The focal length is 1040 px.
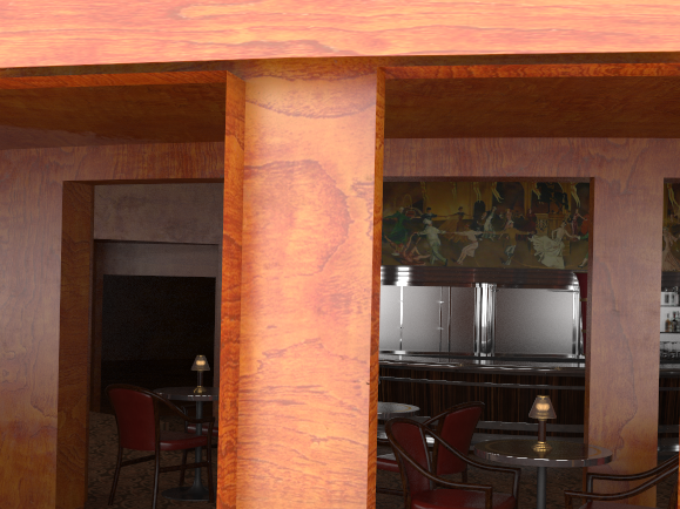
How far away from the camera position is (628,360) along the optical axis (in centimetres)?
524

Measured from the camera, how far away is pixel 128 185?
13.8m

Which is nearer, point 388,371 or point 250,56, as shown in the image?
point 250,56

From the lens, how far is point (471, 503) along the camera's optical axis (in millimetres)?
4891

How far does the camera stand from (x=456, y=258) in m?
14.8

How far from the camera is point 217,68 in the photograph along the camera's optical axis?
3.11m

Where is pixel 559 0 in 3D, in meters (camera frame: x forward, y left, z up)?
(2.71, -0.57, 0.66)

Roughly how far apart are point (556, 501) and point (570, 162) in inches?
116

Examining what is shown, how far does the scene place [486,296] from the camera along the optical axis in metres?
14.7

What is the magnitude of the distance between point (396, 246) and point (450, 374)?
3108mm

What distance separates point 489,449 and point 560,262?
33.8ft

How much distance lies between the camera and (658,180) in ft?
17.3

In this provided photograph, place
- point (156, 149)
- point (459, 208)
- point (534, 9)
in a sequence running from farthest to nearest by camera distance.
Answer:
point (459, 208) → point (156, 149) → point (534, 9)

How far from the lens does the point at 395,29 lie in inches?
110

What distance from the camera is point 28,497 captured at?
20.2 ft

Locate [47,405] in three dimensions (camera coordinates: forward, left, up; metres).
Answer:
(6.13, 1.73, -0.89)

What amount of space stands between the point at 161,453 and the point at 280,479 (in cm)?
619

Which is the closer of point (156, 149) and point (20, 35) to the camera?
point (20, 35)

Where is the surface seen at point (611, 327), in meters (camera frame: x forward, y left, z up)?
(5.26, -1.38, -0.37)

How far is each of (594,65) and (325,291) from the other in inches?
38.2

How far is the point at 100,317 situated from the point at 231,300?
1223 centimetres

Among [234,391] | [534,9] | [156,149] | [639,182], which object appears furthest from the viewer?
[156,149]

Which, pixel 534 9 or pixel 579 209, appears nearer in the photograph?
pixel 534 9
